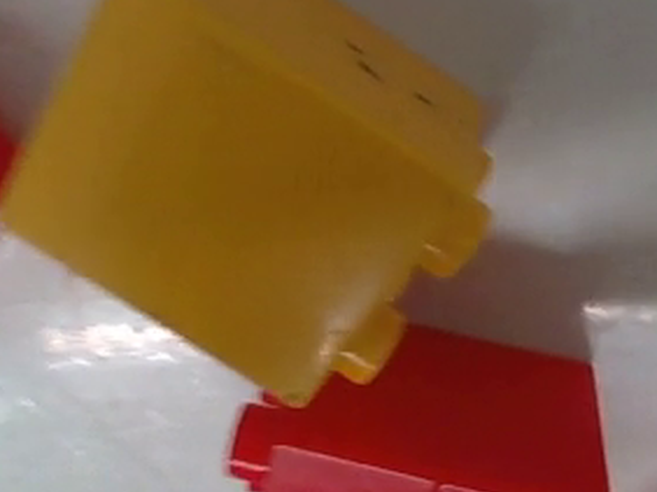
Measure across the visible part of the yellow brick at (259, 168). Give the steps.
True span ≈ 4.2 cm
Edge pixels: (162, 323), (355, 15)
Span in the image = sqrt((355 - 162)^2 + (323 - 15)^2) = 363 px
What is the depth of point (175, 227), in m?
0.091
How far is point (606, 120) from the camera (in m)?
0.111
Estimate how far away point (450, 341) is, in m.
0.125
